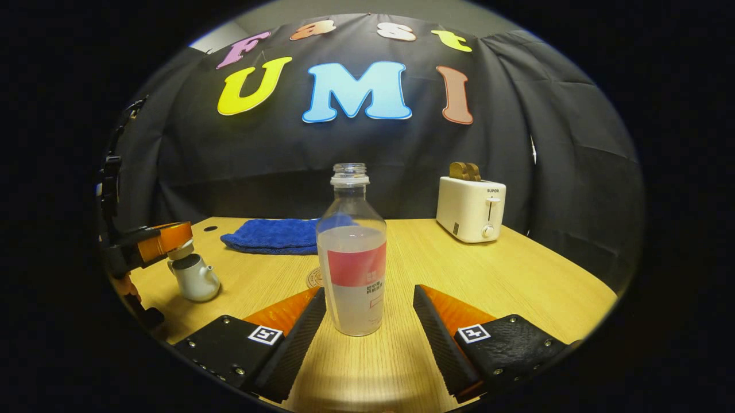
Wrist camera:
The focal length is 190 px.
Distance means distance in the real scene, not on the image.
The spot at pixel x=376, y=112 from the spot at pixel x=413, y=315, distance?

59.9 centimeters

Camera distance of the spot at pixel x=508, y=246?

34.3 centimeters

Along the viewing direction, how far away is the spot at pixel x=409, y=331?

15.9 centimeters

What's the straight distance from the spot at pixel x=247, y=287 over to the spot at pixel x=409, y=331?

25.2 centimeters

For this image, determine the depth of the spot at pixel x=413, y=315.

18.6 centimeters

